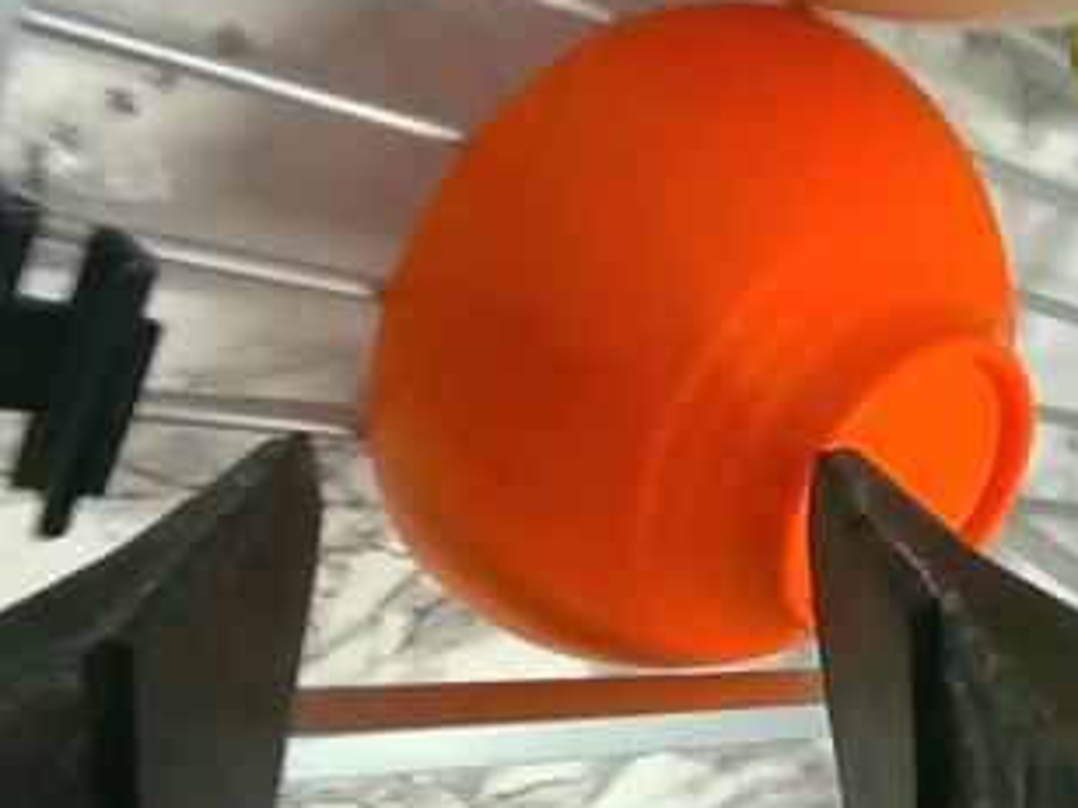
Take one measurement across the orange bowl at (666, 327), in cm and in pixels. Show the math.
Actual size ≈ 9.6 cm
Edge pixels: (389, 511), (982, 181)
Size in pixels = √((982 − 389)² + (511 − 181)²) = 679 px
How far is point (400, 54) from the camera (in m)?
0.23
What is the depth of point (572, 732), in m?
0.18
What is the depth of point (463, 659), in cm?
30.6
